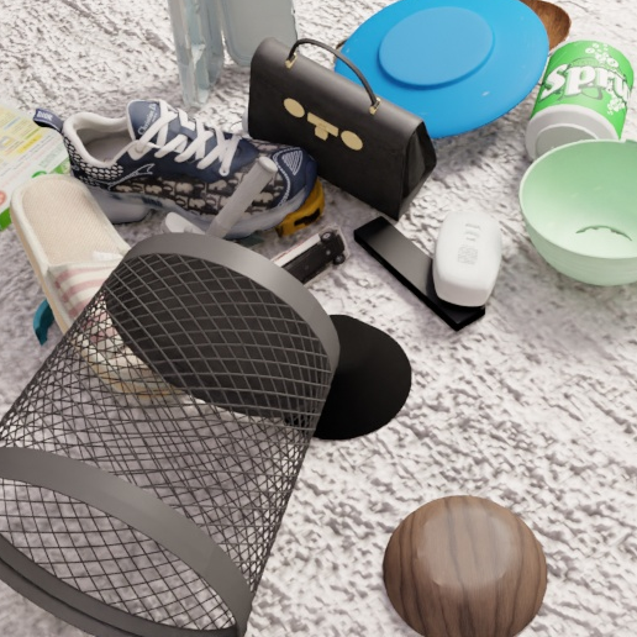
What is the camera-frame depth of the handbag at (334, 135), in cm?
103.4
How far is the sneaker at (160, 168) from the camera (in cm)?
107.3
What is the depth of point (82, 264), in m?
0.99
